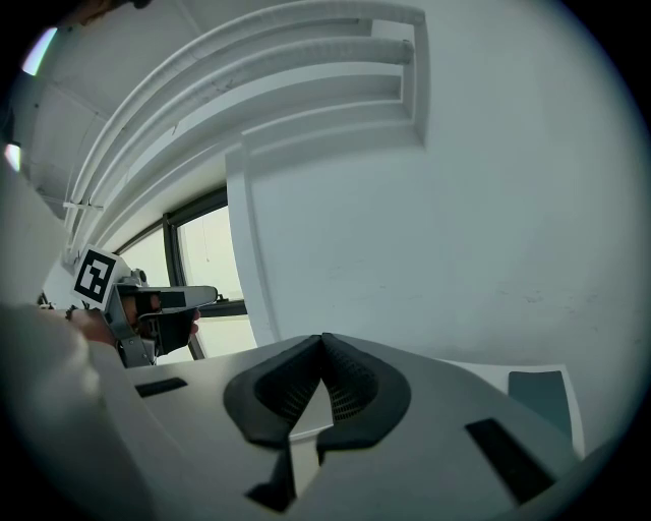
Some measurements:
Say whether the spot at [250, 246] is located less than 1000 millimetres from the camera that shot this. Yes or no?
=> Yes
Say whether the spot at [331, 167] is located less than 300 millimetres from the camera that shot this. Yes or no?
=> No
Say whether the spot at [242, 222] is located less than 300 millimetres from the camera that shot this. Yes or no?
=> No
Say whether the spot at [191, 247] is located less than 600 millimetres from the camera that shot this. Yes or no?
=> No
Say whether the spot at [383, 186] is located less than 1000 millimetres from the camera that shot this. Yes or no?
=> Yes
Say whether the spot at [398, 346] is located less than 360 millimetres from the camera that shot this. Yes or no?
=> No
